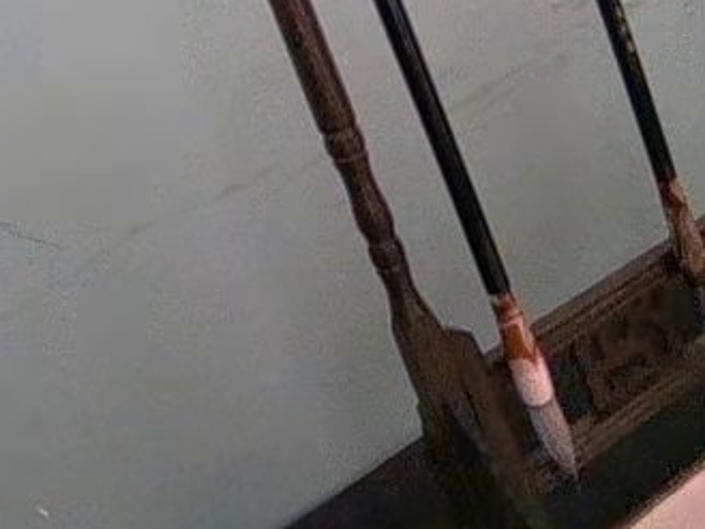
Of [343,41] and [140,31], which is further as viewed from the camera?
[343,41]

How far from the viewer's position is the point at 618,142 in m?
0.48

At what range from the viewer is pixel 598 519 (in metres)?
0.32

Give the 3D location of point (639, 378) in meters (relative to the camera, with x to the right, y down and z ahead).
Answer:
(0.101, 0.039, 0.309)

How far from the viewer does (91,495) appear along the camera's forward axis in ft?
1.40

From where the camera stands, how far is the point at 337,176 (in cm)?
42.9

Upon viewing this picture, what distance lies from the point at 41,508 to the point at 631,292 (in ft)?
0.97

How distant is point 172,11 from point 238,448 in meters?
0.23

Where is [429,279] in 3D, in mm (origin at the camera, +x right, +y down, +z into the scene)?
(41, 7, 463)

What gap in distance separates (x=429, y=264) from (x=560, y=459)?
181mm

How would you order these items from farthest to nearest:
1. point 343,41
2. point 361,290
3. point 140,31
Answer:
point 361,290, point 343,41, point 140,31

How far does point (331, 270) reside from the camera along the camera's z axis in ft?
1.45

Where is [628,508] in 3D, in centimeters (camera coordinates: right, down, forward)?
(10.1, 8.9, 32.5)

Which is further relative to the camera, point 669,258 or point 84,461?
point 84,461

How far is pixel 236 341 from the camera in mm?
434

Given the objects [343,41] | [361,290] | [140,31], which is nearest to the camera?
[140,31]

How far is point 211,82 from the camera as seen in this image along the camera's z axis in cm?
39.2

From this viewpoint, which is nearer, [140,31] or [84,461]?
[140,31]

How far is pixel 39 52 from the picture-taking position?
36.1cm

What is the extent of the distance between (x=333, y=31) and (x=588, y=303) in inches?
7.44

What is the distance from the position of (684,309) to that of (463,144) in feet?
0.53

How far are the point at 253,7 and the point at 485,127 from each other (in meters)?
0.14

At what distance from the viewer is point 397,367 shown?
0.47 meters
